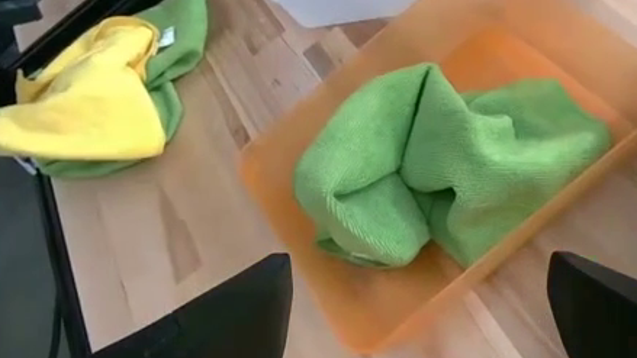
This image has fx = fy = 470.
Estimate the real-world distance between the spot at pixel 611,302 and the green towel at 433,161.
24.0 centimeters.
